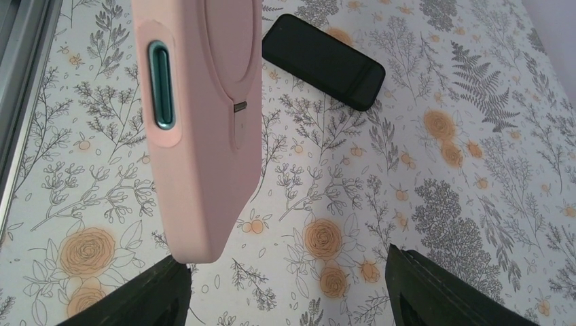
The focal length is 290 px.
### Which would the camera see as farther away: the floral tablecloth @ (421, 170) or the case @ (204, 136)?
the floral tablecloth

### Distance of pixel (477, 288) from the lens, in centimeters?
about 30.5 centimeters

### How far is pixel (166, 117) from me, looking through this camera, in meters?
about 0.069 meters

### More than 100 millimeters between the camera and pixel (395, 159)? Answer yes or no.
yes

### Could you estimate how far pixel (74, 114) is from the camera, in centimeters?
about 27.2 centimeters

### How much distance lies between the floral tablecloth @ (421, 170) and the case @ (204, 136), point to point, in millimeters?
about 320 millimeters

